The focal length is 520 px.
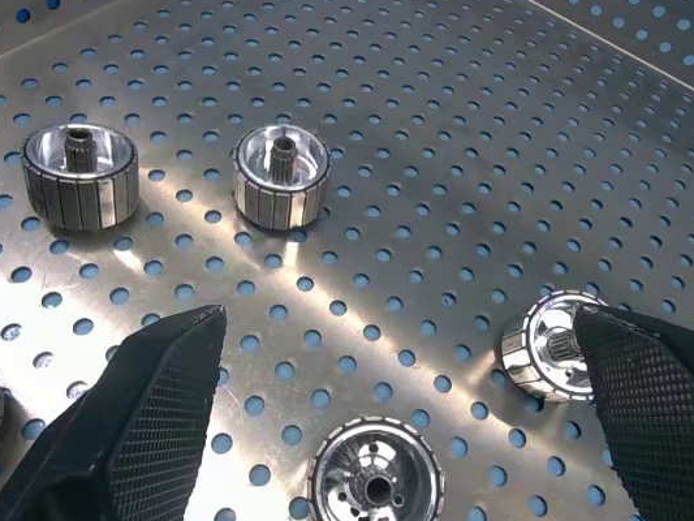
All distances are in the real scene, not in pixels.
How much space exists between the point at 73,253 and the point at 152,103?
0.085 m

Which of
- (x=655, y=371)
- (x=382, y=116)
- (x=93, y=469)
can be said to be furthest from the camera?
(x=382, y=116)

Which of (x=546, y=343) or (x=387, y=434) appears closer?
(x=387, y=434)

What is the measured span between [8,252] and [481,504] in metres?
0.188

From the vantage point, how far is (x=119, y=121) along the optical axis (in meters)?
0.224

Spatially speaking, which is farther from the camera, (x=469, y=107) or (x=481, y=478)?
(x=469, y=107)

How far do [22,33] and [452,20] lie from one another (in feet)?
0.764

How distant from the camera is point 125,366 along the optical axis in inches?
2.82

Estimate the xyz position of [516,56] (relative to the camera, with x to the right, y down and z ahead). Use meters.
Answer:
(0.102, -0.123, 0.307)

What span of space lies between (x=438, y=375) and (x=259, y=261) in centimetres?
8.2

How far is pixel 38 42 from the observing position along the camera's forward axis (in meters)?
0.238

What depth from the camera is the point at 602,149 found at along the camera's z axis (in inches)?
10.97

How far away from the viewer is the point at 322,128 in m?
0.247

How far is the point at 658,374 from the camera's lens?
7.7 cm

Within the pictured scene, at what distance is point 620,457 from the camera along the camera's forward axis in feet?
0.281

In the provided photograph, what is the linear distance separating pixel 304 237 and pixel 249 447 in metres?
0.086

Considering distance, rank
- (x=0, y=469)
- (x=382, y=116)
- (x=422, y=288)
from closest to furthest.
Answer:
(x=0, y=469) → (x=422, y=288) → (x=382, y=116)

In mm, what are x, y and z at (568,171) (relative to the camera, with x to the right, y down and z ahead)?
(114, -46, 264)

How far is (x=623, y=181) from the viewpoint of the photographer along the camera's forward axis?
268 millimetres

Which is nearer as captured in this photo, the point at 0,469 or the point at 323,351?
the point at 0,469

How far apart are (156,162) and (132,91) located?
4.4 centimetres

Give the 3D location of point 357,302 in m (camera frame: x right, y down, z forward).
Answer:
(0.004, 0.016, 0.202)

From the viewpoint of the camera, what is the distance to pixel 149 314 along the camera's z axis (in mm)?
183
